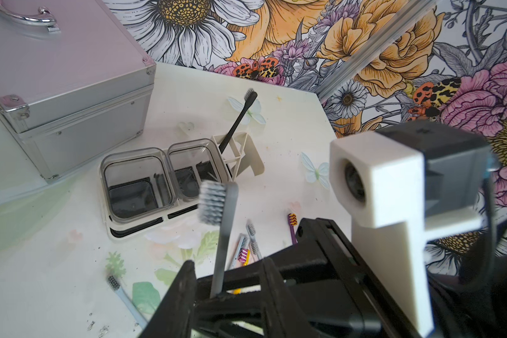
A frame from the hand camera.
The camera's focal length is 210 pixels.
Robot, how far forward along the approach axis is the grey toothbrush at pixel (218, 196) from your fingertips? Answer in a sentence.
The grey toothbrush at pixel (218, 196) is 1.6 cm ahead.
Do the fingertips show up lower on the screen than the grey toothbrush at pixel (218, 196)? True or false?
True.
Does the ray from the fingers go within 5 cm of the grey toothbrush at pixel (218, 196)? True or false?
true
